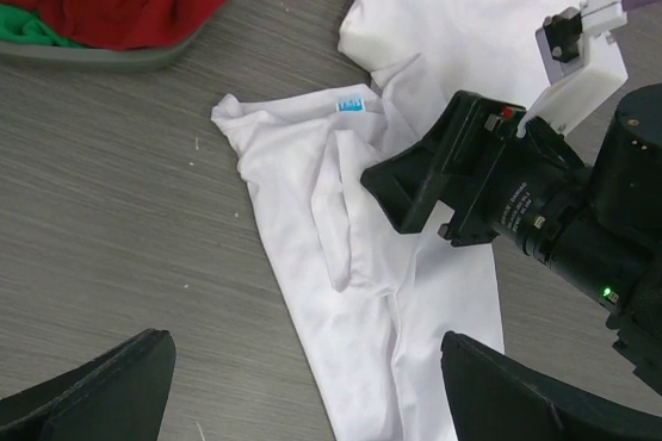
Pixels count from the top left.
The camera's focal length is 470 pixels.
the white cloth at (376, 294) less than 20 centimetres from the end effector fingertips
No
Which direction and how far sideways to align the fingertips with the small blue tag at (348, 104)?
1.3 inches right
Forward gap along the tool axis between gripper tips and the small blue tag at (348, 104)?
11.6 inches
